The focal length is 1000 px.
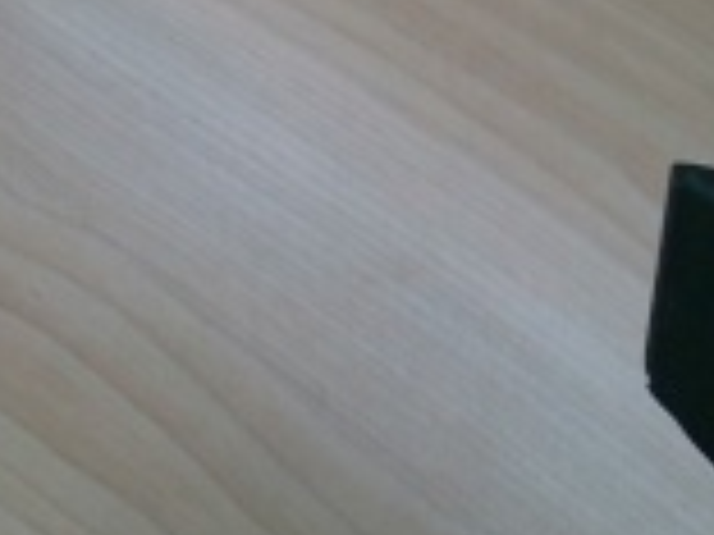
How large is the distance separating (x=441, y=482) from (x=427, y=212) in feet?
0.209

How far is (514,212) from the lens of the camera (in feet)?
0.816

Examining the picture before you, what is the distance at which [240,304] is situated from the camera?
0.230 m

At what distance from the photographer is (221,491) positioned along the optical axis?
0.700 feet

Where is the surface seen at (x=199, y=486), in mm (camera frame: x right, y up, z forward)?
(-34, -46, 213)

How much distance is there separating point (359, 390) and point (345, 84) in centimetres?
8.1

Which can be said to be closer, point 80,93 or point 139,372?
point 139,372

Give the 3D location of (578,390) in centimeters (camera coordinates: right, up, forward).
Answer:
(4.8, -2.7, 23.2)

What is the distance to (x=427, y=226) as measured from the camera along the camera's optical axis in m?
0.244

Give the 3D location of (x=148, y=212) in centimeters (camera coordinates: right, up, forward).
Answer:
(-5.0, 1.3, 23.7)

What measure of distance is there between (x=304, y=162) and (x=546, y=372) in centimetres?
7.5

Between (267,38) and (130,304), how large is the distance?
0.272 feet

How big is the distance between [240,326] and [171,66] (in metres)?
0.074

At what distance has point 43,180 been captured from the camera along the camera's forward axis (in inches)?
9.31

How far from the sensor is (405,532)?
0.216 m

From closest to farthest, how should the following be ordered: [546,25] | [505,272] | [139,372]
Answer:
[139,372]
[505,272]
[546,25]

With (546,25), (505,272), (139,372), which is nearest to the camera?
(139,372)

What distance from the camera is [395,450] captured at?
222 millimetres

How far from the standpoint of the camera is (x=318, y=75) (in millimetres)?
258

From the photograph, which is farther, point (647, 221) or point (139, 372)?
point (647, 221)

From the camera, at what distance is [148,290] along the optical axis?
22.9cm

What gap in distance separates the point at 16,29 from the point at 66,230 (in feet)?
0.206

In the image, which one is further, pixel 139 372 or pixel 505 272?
pixel 505 272
